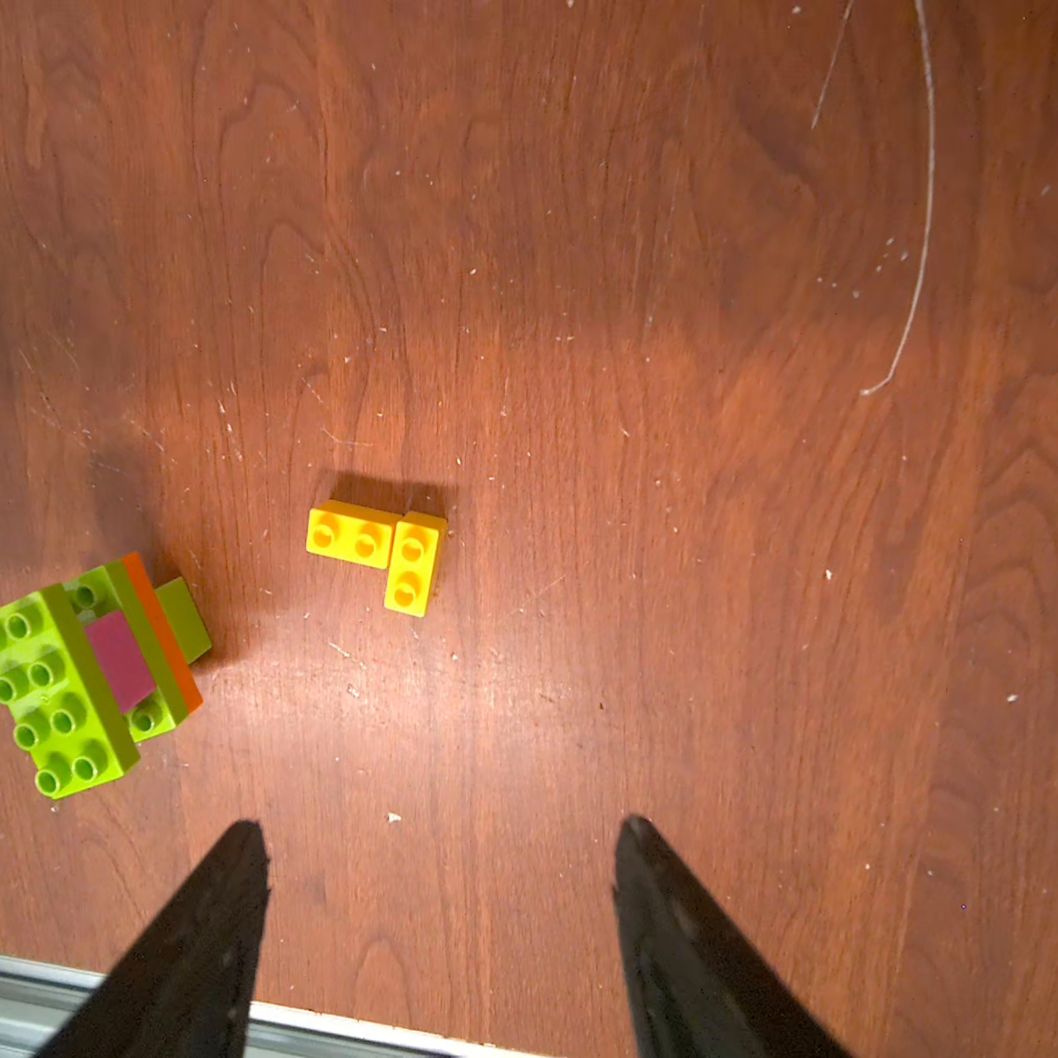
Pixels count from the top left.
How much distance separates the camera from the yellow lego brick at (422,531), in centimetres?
I'd say 21.1 cm.

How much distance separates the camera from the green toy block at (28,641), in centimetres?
I'd say 19.4 cm.

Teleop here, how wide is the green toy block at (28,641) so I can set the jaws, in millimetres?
It measures about 33 mm.

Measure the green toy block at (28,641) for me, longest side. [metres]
About 0.062 m, I think.

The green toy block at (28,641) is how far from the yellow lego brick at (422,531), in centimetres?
It's about 13.4 cm.

